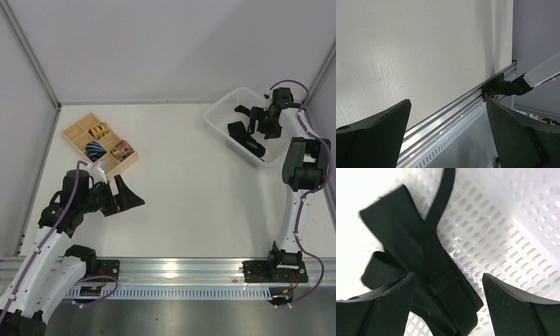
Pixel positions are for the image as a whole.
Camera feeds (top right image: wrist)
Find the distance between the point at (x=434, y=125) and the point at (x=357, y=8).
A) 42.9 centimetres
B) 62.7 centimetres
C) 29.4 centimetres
C) 29.4 centimetres

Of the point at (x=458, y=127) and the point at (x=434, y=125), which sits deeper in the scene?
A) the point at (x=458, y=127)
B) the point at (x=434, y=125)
A) the point at (x=458, y=127)

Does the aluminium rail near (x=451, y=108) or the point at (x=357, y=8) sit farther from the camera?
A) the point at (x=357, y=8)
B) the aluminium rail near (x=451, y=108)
B) the aluminium rail near (x=451, y=108)

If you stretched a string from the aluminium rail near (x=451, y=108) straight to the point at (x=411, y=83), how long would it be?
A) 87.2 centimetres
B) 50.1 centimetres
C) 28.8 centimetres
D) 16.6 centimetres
D) 16.6 centimetres

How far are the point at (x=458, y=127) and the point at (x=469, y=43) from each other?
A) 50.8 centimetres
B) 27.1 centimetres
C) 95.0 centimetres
B) 27.1 centimetres

